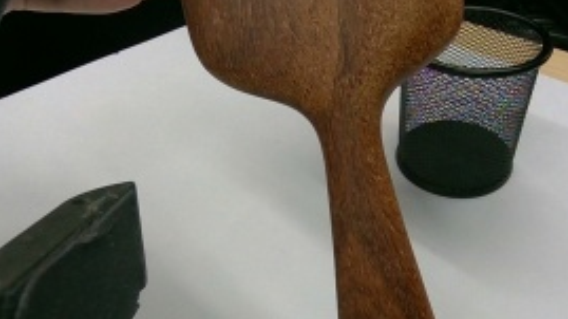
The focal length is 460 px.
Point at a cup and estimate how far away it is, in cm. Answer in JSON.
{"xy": [465, 94], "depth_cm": 25.6}
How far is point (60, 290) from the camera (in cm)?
6.1
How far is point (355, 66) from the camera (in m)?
0.12
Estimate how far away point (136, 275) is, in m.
0.08
